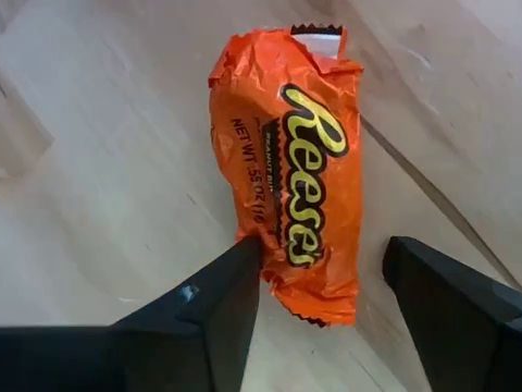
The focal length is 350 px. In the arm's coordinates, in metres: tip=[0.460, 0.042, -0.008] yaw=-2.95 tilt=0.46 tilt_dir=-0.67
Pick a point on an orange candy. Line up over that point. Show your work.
Orange candy: pixel (295, 170)
Going straight down, the gripper lands at: (335, 254)
Offset right in the image: about -0.004 m
Offset up in the image: about 0.024 m
Image right, in the arm's axes = (cos(yaw), sin(yaw)) = (cos(-2.95), sin(-2.95)) = (-0.982, -0.190)
Image up, in the arm's axes = (-sin(yaw), cos(yaw)) = (0.190, -0.982)
Move = offset right * image right + offset up * image up = -0.004 * (-0.982, -0.190) + 0.024 * (0.190, -0.982) = (0.008, -0.023) m
Goal = tip + move = (0.460, 0.042) + (0.008, -0.023) = (0.468, 0.019) m
Length of the move = sqrt(0.008^2 + (-0.023)^2) = 0.024 m
Already lined up (within 0.02 m)? 0.024 >= 0.02, so no
